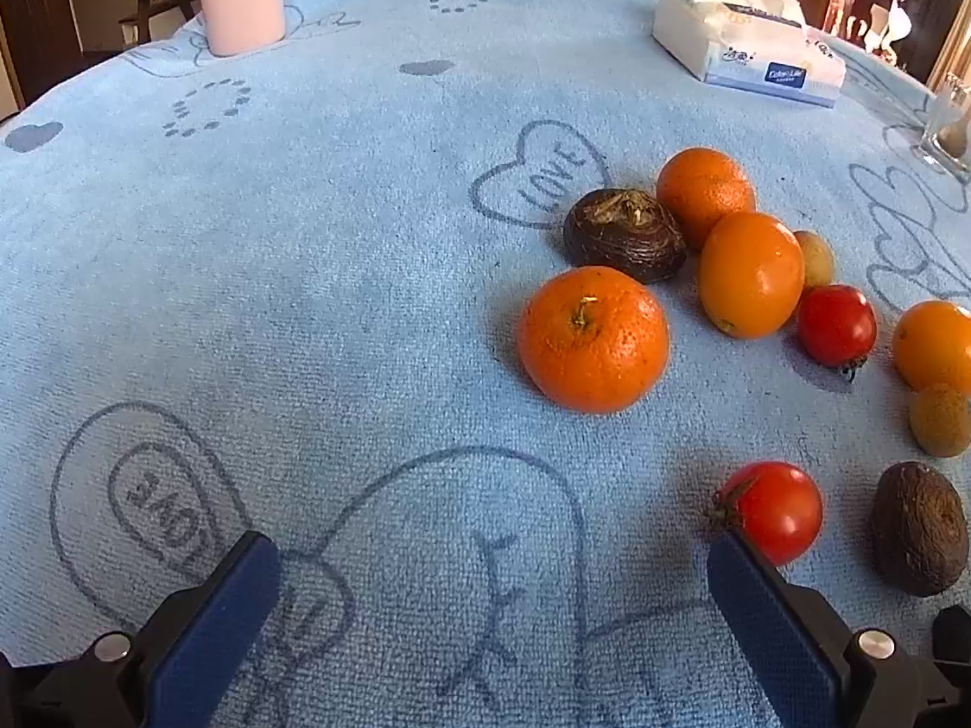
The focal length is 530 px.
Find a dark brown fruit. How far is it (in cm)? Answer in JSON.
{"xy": [625, 231], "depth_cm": 15.9}
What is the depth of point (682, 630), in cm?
10.7
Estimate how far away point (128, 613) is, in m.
0.096
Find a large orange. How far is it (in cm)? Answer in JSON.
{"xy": [591, 336], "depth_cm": 12.1}
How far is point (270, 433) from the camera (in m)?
0.131
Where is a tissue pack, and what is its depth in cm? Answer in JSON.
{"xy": [725, 43], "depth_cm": 26.2}
